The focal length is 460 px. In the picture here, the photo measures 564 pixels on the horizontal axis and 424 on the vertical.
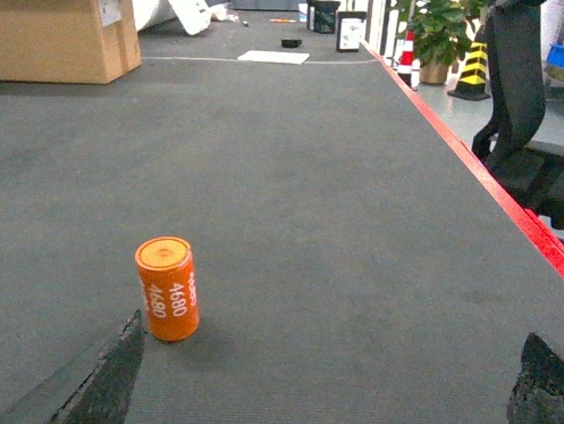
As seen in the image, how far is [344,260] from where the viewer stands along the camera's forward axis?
0.502 m

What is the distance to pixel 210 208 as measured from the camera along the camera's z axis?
1.970ft

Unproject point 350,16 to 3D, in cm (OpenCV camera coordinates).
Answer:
(23.0, -66.2, 157.4)

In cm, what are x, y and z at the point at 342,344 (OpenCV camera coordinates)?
(5.2, 11.5, 39.0)

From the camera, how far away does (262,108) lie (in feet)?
3.314

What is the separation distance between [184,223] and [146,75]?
0.828 meters

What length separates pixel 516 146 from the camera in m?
1.621

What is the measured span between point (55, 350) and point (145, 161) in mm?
413

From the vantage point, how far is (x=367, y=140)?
856mm

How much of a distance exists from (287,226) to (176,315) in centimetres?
22.6

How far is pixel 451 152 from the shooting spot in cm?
81.7

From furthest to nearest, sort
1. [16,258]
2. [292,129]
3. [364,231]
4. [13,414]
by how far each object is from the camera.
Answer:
[292,129] → [364,231] → [16,258] → [13,414]

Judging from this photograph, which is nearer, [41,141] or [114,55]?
[41,141]

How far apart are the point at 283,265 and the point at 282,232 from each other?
68mm

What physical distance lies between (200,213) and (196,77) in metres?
0.767

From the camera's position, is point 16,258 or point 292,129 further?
point 292,129

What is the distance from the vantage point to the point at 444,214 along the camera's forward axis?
610 millimetres

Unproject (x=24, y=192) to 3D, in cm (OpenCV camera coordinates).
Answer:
(-35.9, -2.7, 62.6)

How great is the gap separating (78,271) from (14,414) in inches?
17.17

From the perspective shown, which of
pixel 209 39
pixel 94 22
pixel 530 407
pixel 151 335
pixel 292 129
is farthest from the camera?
pixel 209 39

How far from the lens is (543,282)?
481 mm

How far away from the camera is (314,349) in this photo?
1.263 feet

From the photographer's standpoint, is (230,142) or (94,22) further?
(94,22)
